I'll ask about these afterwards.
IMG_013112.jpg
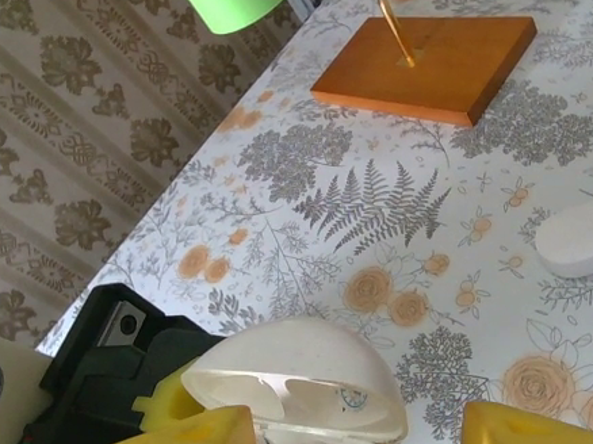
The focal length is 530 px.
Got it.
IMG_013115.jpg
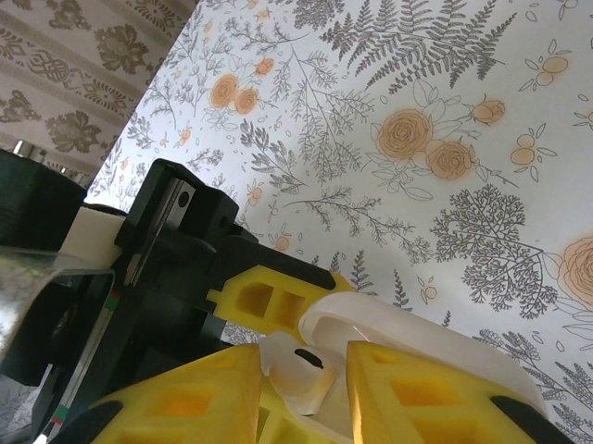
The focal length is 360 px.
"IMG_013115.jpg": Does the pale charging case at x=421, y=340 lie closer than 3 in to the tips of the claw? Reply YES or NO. YES
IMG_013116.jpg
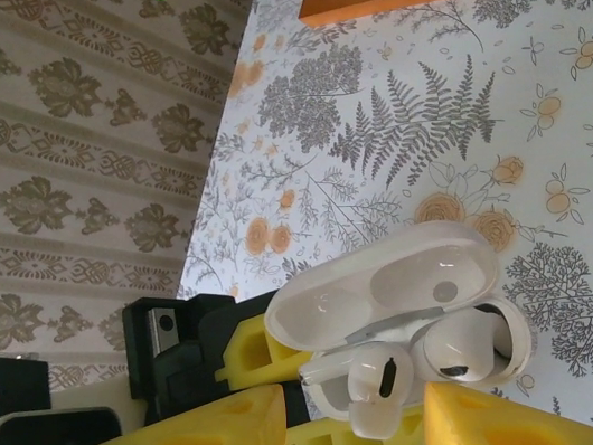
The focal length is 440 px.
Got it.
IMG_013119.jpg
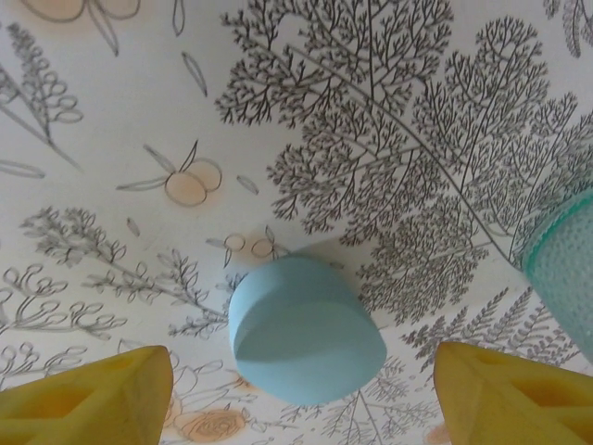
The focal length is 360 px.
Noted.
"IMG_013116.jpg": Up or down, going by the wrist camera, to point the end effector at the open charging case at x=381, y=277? up
